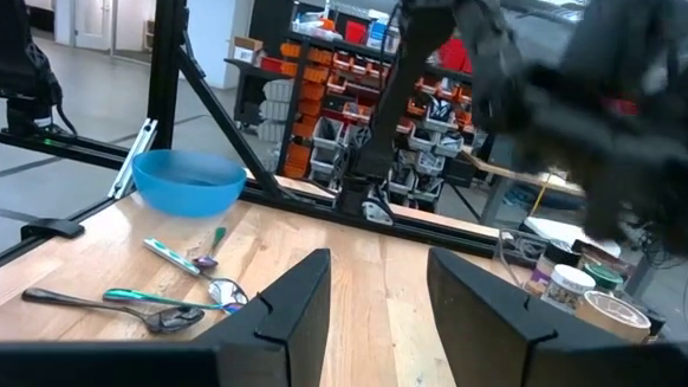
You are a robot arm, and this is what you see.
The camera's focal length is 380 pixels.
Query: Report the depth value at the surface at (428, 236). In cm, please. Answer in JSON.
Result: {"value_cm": 71.0}
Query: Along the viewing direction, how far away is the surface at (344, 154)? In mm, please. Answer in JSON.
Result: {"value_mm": 687}
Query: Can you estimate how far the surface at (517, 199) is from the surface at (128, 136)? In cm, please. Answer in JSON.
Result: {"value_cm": 301.7}
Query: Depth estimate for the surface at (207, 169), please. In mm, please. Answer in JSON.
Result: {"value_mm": 670}
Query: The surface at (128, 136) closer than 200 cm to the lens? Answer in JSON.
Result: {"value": false}
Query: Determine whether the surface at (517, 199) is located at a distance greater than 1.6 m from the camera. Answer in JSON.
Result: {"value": true}
